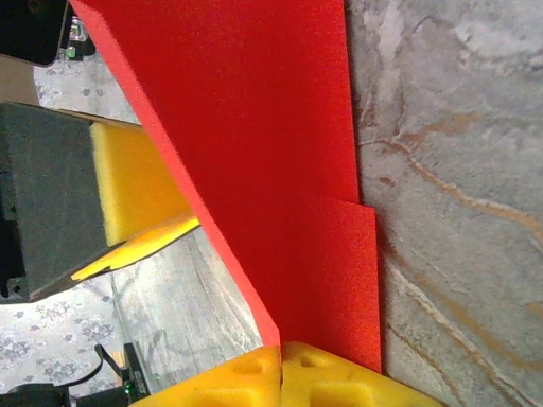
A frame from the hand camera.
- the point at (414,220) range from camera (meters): 0.07
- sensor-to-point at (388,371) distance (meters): 0.08
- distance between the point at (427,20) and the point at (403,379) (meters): 0.06
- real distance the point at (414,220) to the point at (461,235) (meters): 0.01
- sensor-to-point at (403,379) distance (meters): 0.07
